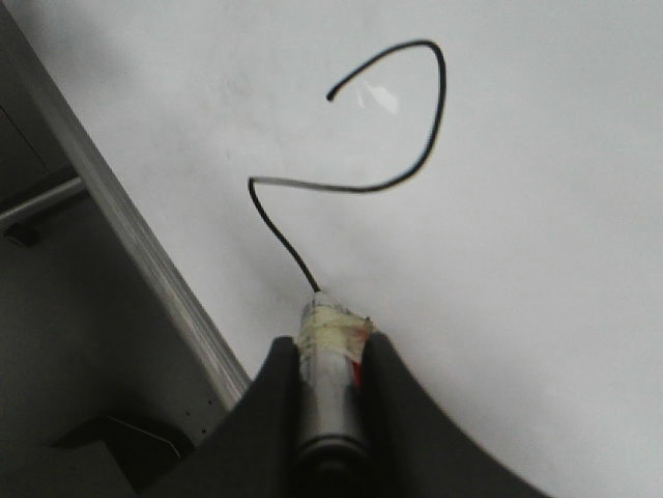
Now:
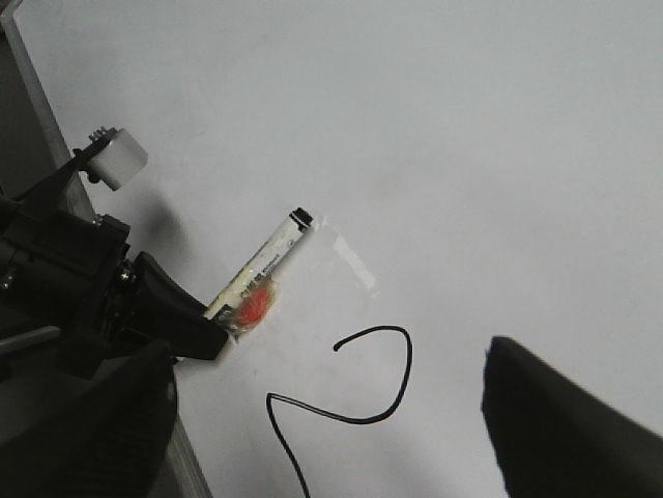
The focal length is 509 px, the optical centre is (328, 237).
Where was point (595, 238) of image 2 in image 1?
out of view
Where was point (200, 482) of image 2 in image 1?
[189, 301]
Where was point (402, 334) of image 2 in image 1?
[428, 49]
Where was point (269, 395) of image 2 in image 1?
[251, 181]
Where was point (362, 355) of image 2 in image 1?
[369, 96]
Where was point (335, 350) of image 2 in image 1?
[329, 99]
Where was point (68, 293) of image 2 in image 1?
out of view
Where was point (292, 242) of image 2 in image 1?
out of view
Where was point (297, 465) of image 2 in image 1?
[301, 260]
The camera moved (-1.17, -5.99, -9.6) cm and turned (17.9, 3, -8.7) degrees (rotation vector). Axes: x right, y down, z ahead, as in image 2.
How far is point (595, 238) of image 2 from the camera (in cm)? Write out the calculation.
Match in image 1: out of view, so can't triangulate
Depth by eye ≈ 27.0 cm
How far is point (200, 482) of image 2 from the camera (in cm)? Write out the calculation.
Match in image 1: (189, 301)
Lens distortion: small
With the camera's turn undone = (189, 301) rotated by (-17.9, -3, 8.7) degrees = (124, 450)
Shift in x = 124 - 200 = -76 px
Pixels from centre = 124 - 328 = -204 px
Depth = (focal length × move right - pixels from centre × move ahead) / shift = (509 × (-1.17) - (-204) × (-9.6)) / (-76) = (-595.53 - 1958.4) / (-76) = -2553.93 / (-76) = 33.6 cm
